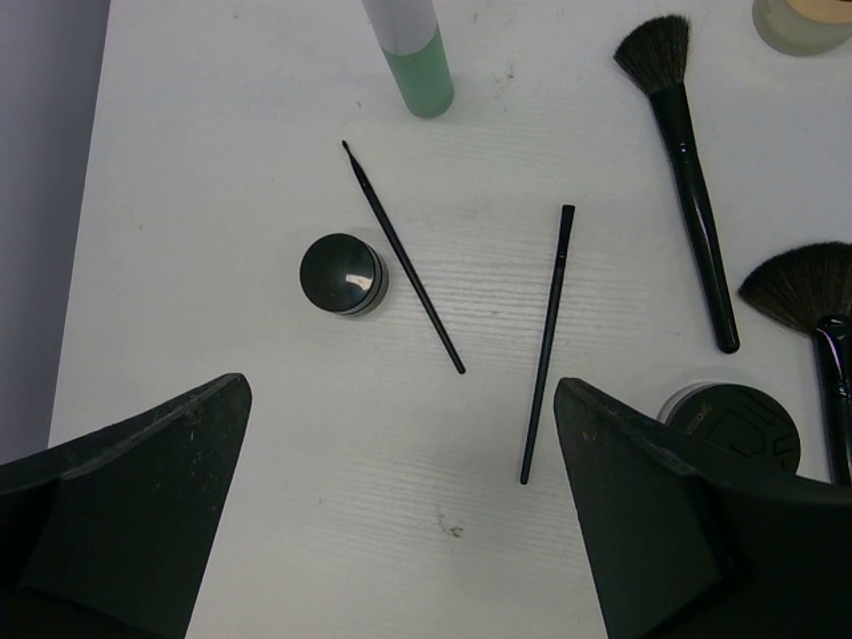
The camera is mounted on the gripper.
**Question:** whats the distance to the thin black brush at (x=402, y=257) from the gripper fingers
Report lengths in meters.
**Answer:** 0.176 meters

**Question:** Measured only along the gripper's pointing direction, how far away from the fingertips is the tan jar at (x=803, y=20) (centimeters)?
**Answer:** 20.8 centimeters

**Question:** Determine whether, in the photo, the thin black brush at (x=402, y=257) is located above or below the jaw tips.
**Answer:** Above

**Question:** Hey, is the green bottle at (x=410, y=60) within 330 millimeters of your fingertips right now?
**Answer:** Yes

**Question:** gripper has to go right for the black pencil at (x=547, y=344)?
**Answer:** Yes

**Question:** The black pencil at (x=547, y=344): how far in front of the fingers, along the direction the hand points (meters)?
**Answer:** 0.100 meters

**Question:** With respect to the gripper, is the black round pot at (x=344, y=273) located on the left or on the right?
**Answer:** Left

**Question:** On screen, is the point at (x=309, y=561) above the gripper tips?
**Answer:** No

